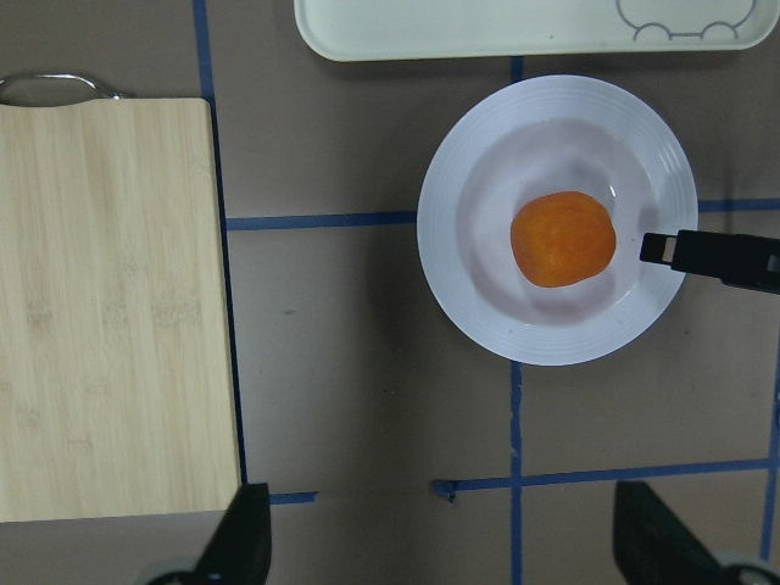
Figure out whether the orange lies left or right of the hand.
Pretty sure it's right.
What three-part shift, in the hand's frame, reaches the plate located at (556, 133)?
The plate located at (556, 133) is 11.1 centimeters to the right, 15.0 centimeters up and 29.6 centimeters forward.
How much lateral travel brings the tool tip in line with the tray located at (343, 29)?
About 5.3 centimeters to the left, I think.
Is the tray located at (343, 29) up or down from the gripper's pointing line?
For pointing at the tray located at (343, 29), the required vertical shift in the tool frame is up.
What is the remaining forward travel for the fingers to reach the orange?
25.1 centimeters.
